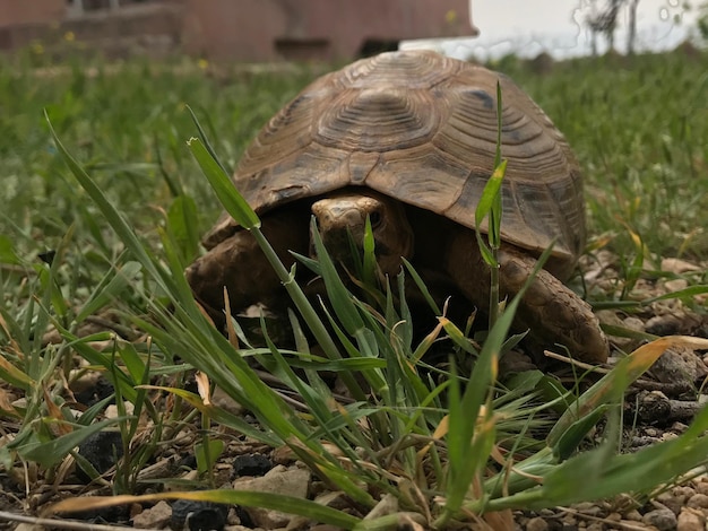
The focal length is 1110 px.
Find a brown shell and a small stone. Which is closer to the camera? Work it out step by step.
Brown shell: pixel (419, 149), depth ≈ 42.2 cm
Small stone: pixel (275, 486), depth ≈ 31.8 cm
Depths: 31.8 < 42.2
Answer: small stone
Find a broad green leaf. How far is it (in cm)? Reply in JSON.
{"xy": [224, 186], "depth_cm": 31.3}
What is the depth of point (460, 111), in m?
0.439
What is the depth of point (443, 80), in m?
0.457
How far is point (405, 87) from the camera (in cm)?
44.8
